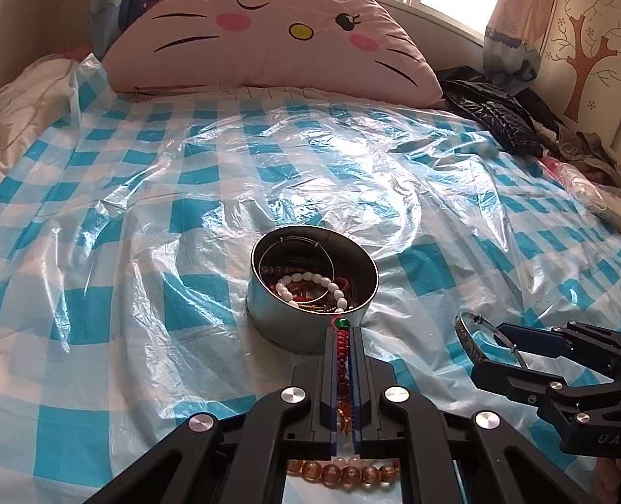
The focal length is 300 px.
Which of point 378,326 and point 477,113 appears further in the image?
point 477,113

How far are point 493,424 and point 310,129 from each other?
600 millimetres

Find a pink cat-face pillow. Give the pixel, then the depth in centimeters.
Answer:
(272, 30), 65.8 centimeters

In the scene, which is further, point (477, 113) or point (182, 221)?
point (477, 113)

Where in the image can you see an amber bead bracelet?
[344, 471]

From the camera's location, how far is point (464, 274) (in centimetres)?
29.0

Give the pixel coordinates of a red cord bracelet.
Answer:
[343, 357]

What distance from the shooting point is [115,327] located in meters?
0.186

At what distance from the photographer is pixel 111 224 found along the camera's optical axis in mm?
265

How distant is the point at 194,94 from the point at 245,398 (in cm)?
78.3

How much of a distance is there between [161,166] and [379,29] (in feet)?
2.670

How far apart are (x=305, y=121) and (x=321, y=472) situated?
2.100 ft

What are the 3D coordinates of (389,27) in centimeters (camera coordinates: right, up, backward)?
(24.4, 76.1, -76.1)

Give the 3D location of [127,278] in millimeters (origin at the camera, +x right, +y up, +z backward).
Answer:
(-155, -21, -215)

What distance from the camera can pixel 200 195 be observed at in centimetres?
32.5

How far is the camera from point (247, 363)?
0.622 feet

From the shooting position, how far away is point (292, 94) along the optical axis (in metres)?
0.743

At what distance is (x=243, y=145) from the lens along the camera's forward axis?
1.624ft

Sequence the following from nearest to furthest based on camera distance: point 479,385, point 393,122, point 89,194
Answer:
point 479,385
point 89,194
point 393,122

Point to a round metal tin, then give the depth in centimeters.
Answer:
[262, 304], 20.1 centimeters

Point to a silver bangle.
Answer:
[467,338]

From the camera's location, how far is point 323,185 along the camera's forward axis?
1.288 ft
